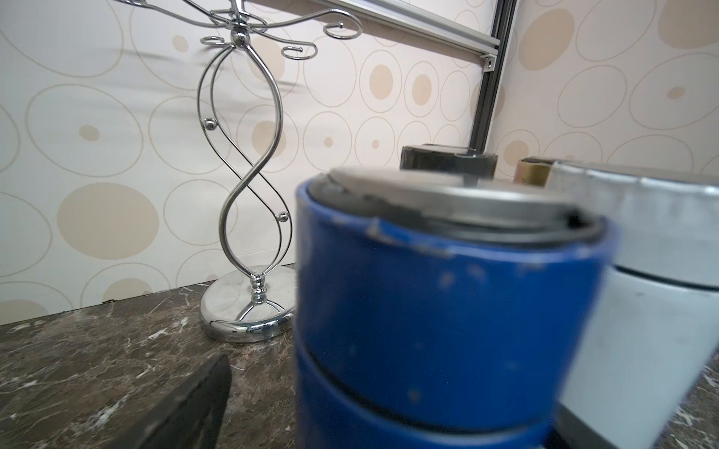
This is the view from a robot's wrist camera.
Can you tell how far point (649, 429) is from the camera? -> 3.7 inches.
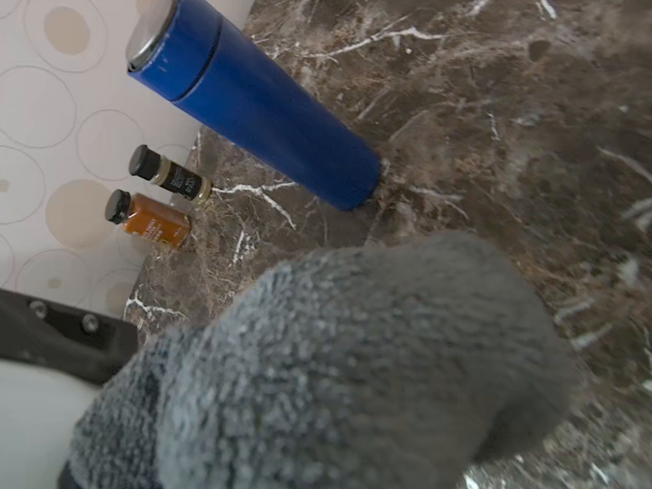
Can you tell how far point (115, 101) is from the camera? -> 23.5 inches.
